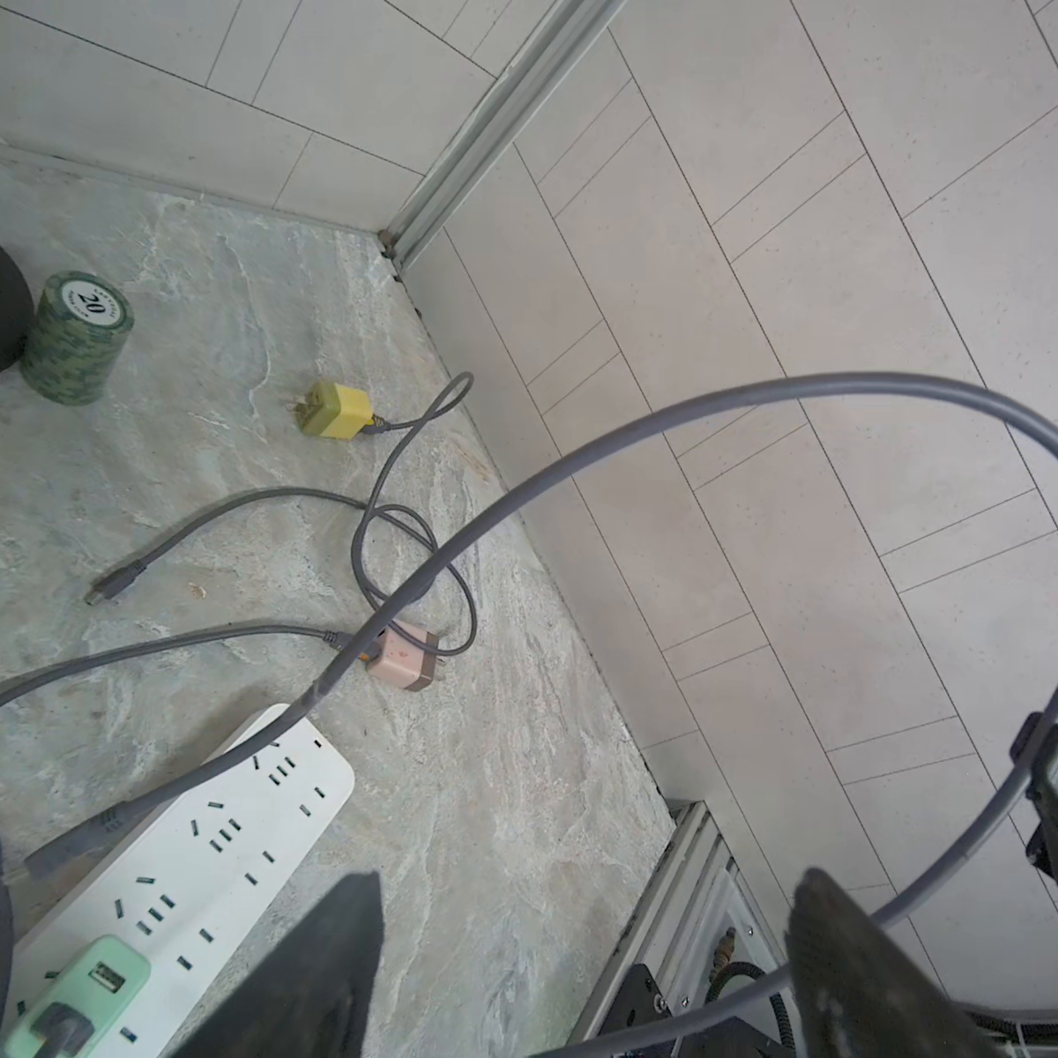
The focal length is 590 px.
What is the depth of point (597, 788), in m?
0.578
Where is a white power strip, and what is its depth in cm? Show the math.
Location: (182, 887)
Opposite edges: (122, 842), (232, 952)
Size in the image = √((232 - 122)² + (952 - 842)²) = 156 px
Real size ≈ 7.3 cm
Depth = focal length × real size / size in the image = 590 × 7.3 / 156 = 27.6 cm
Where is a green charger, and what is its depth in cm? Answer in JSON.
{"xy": [94, 986], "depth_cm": 24.7}
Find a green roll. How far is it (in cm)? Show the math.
Location: (83, 321)
Opposite edges: (52, 399), (98, 278)
Size in the image = √((98 - 52)² + (399 - 278)²) = 129 px
Real size ≈ 7.2 cm
Depth = focal length × real size / size in the image = 590 × 7.2 / 129 = 32.9 cm
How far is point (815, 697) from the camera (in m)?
0.615
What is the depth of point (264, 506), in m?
0.426
